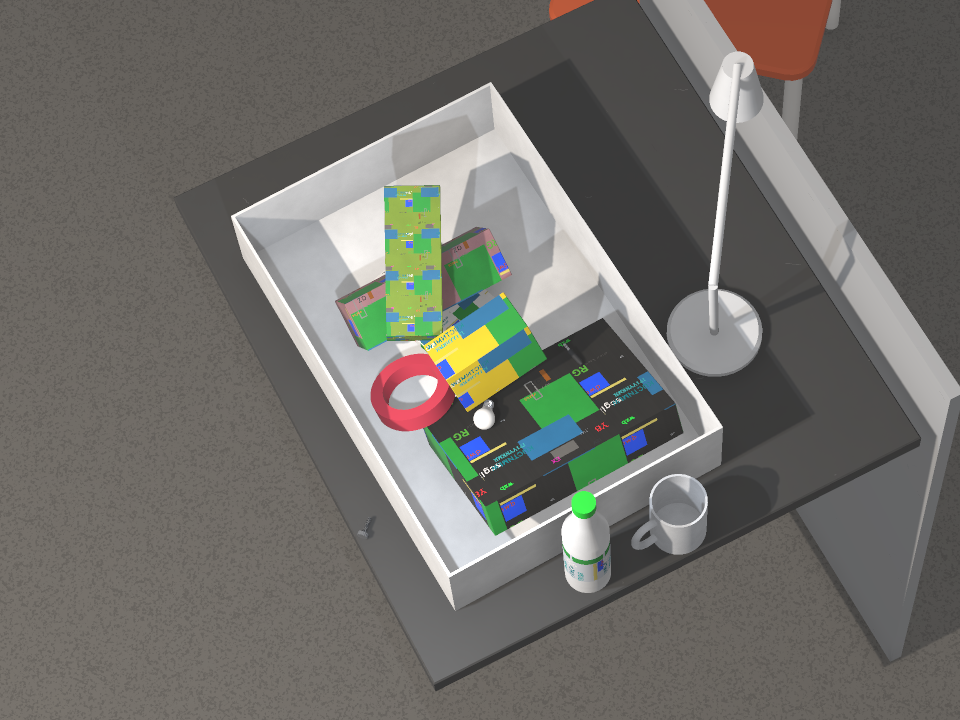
Work out how much farther the point at (61, 415) lies from the camera than the bulb at (485, 415) does.
(A) 1.15 m
(B) 4.45 m
(C) 2.26 m
(D) 8.76 m
(A)
Judging by depth only, is the point at (467, 51) nearer to the viewer than the box at (556, 428)?
(A) Yes
(B) No
(B)
Please report the distance between the lens and the point at (696, 225).
(A) 7.14 m
(B) 13.57 m
(C) 3.75 m
(C)
What's farther from the viewpoint: the point at (261, 391) or the point at (462, 537)?
(A) the point at (261, 391)
(B) the point at (462, 537)
(A)
dist the bulb at (485, 415) to the point at (696, 225)?
(A) 0.17 m
(B) 0.45 m
(C) 0.72 m
(D) 0.28 m
(B)
dist the point at (467, 51) to the box at (556, 428)?
(A) 0.34 m
(B) 1.57 m
(C) 0.73 m
(B)
